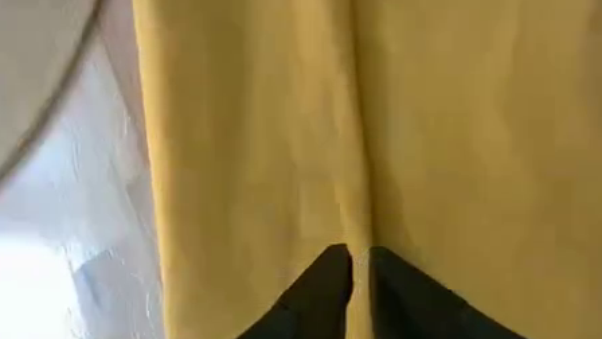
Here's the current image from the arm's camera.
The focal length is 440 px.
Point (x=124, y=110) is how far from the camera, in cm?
20 centimetres.

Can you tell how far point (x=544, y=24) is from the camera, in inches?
5 inches.

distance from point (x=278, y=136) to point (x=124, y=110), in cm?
8 centimetres.

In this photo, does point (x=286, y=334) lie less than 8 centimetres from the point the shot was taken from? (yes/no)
Yes.

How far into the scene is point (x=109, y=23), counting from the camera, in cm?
21 centimetres.

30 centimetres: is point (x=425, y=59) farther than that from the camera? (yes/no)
No.

